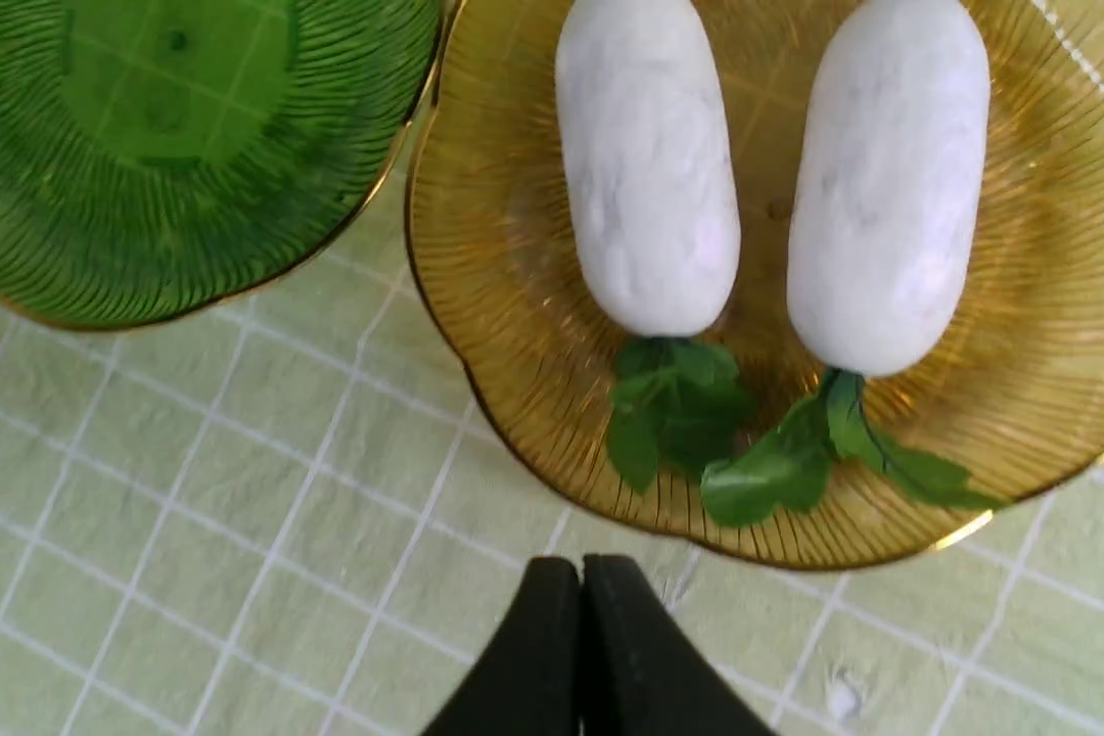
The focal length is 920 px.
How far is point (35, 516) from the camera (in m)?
0.37
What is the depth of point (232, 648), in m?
0.35
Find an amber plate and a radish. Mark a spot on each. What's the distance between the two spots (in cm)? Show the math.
Amber plate: at (1029, 397), depth: about 29.6 cm
Radish: at (638, 93), depth: about 28.2 cm
Difference in the image plane: about 15.6 cm
Depth difference = 29.6 - 28.2 = 1.4 cm
Total distance = sqrt(difference in the image plane^2 + depth difference^2) = sqrt(15.6^2 + 1.4^2) = 15.7 cm
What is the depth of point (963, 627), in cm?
31.0
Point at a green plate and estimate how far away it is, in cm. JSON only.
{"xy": [156, 136], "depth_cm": 37.0}
